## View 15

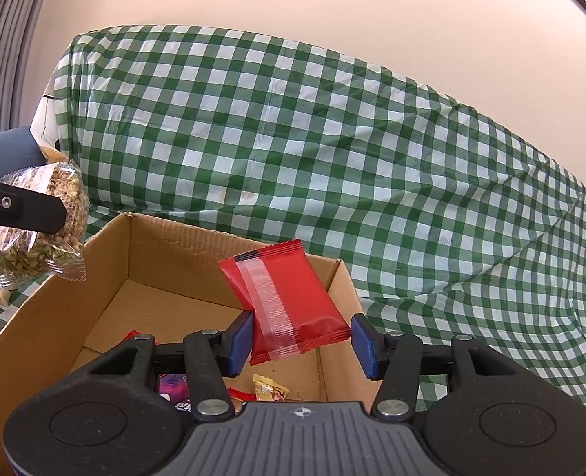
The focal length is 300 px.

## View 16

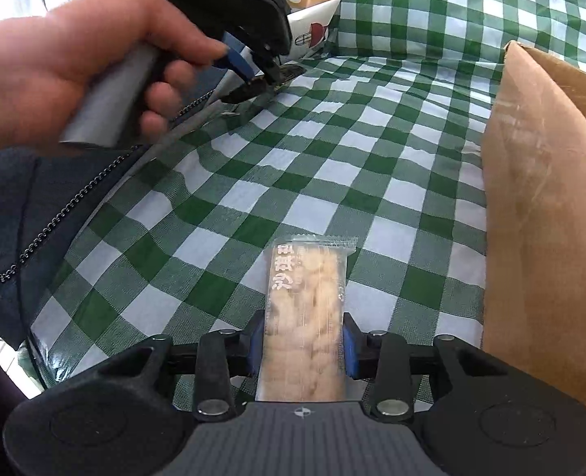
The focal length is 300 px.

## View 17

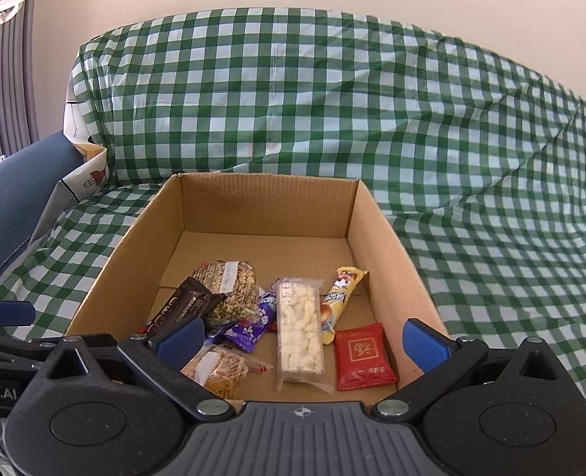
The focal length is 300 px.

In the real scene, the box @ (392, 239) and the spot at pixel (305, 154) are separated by 37.3 cm, point to point.
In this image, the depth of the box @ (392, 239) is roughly 31.3 cm.
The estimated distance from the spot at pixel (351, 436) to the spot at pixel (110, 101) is 77.5 cm.
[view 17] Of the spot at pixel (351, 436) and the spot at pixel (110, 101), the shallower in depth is the spot at pixel (351, 436).
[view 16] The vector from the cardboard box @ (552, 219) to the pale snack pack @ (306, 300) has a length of 12.1 cm.
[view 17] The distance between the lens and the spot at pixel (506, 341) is 34.1 cm.
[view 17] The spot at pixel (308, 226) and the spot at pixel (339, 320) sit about 18.4 cm from each other.
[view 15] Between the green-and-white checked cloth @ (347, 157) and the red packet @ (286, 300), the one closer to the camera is the red packet.
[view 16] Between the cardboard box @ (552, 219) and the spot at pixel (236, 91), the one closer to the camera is the cardboard box @ (552, 219).
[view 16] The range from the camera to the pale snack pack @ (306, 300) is 13.1 cm.
